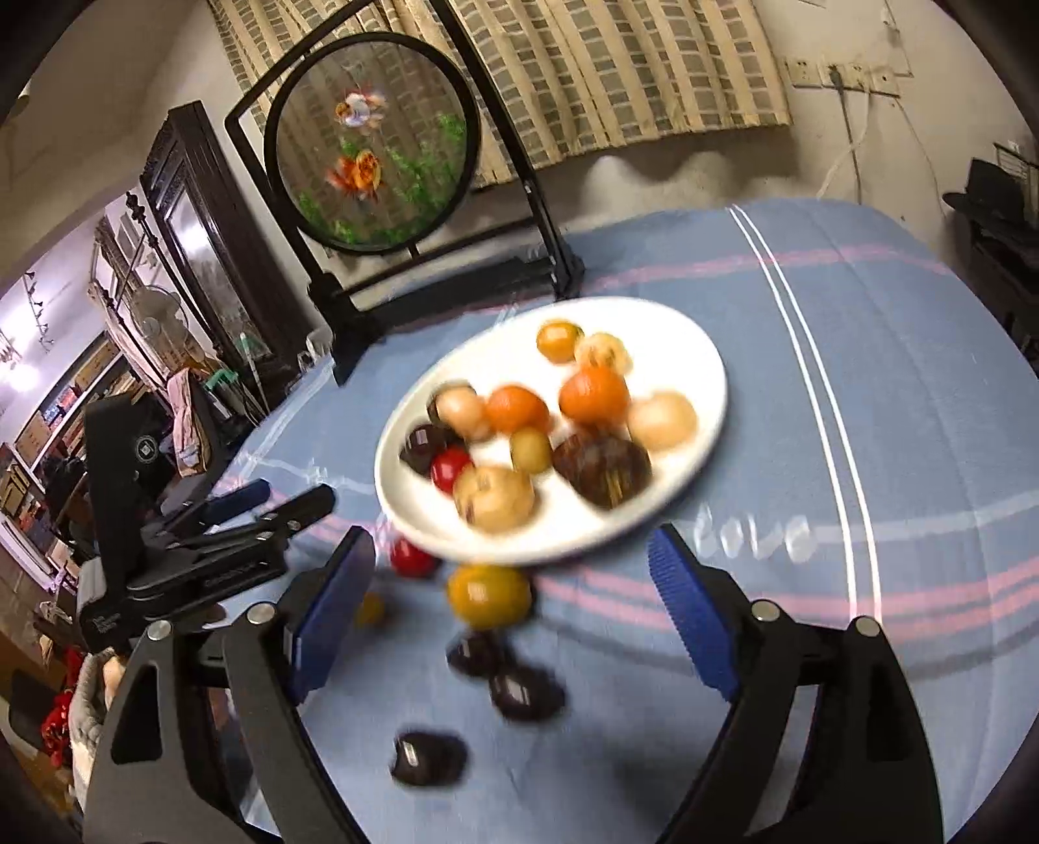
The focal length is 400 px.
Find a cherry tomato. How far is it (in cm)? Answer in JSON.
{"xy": [449, 464], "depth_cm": 25.7}
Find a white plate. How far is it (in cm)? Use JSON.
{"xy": [673, 352], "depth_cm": 27.4}
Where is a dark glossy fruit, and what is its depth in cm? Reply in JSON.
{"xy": [427, 757], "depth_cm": 13.2}
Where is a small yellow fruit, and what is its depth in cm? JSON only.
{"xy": [485, 596], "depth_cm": 18.1}
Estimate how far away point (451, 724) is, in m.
0.160
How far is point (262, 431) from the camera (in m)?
0.510
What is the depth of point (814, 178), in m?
0.637
